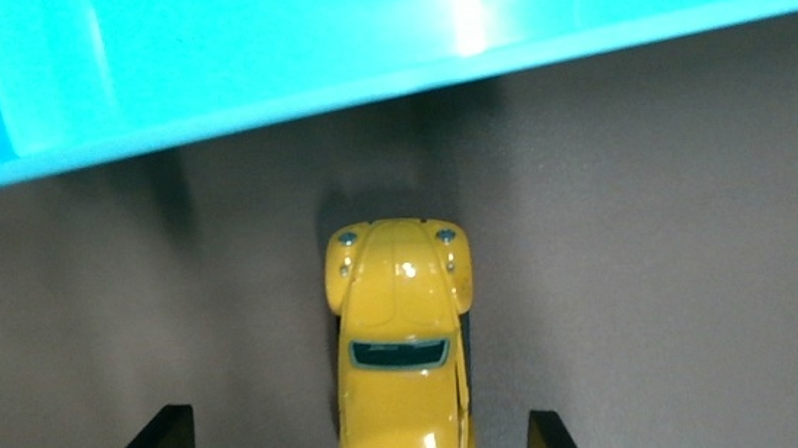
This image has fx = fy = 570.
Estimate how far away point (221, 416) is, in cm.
21.1
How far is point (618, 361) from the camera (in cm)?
20.2
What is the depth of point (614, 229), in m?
0.20
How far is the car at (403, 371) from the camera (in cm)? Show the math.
True size ≈ 4.1 cm
Endpoints: (338, 373), (468, 370)
Size in the image = √((468 − 338)² + (373 − 370)²) = 130 px
Depth = focal length × true size / size in the image = 570 × 4.1 / 130 = 18.0 cm
